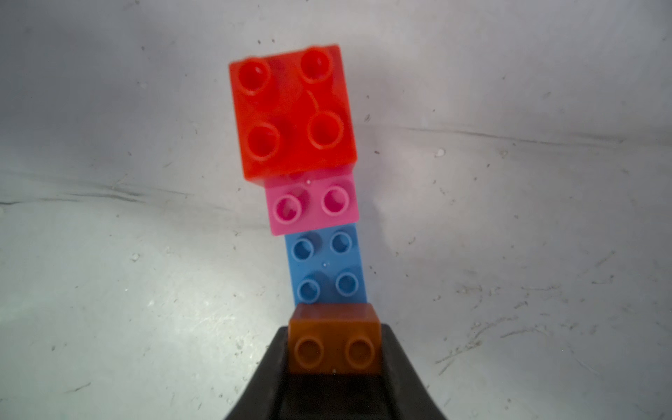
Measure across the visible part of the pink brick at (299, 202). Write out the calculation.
Actual span ~ 3.1 cm
Edges: (267, 208), (355, 193)
Span in the image = sqrt((355 - 267)**2 + (208 - 193)**2) = 89 px
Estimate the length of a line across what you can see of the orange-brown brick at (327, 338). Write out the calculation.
Actual span ~ 3.1 cm
Edges: (288, 338), (380, 338)
Span in the image = 380 - 288 = 92 px
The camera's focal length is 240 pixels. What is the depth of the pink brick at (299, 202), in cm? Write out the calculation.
Distance from the camera = focal length * actual span / span in the image = 240 * 3.1 / 89 = 8.4 cm
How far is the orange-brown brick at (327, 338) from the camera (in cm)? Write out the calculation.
Distance from the camera = focal length * actual span / span in the image = 240 * 3.1 / 92 = 8.1 cm
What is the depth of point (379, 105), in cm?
12.4
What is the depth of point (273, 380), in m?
0.067
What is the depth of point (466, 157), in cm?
12.3
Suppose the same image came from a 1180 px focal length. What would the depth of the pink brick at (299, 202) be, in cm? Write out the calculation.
Distance from the camera = focal length * actual span / span in the image = 1180 * 3.1 / 89 = 41.1 cm
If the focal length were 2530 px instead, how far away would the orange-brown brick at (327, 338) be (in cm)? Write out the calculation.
Distance from the camera = focal length * actual span / span in the image = 2530 * 3.1 / 92 = 85.2 cm
